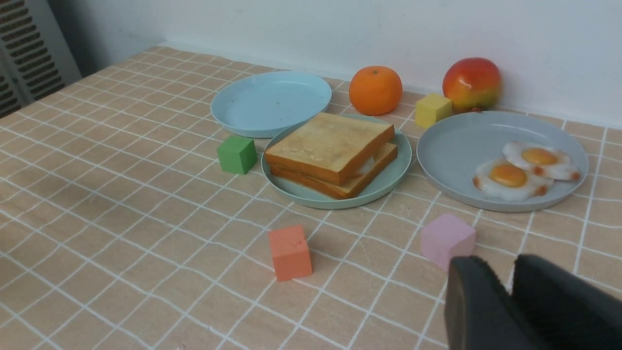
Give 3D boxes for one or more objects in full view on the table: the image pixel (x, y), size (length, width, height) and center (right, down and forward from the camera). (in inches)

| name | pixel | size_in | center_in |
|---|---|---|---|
| pink cube | [447, 236] | [1.5, 1.4, 1.4] | [5.0, 2.6, 16.1] |
| orange-red block | [290, 254] | [1.4, 1.4, 1.3] | [-0.8, 3.1, 16.6] |

